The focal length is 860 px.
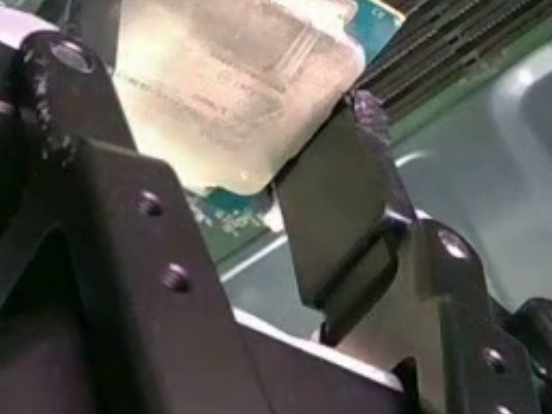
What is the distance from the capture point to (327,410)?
0.287 ft

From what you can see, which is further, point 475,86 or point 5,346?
point 475,86

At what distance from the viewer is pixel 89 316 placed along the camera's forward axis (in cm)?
7.6

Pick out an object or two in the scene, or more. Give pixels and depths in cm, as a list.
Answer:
- cpu (230, 69): 14.2 cm

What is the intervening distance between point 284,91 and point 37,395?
88 mm

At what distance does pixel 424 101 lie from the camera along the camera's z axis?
0.916 feet

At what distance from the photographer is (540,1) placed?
26.2 centimetres

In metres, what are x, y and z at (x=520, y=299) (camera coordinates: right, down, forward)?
(0.061, 0.023, 0.227)

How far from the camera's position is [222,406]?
69 millimetres

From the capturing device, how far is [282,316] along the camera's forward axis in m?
0.28

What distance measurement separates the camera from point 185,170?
15.6cm

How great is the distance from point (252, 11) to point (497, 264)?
0.13m

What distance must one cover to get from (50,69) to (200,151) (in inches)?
2.06

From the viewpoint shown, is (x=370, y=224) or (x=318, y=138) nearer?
(x=370, y=224)

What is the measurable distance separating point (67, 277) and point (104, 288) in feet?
0.04

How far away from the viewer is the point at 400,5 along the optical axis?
0.26 metres

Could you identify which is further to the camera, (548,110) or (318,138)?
(548,110)

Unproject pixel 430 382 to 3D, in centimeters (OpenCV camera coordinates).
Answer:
(1.6, 1.8, 9.6)
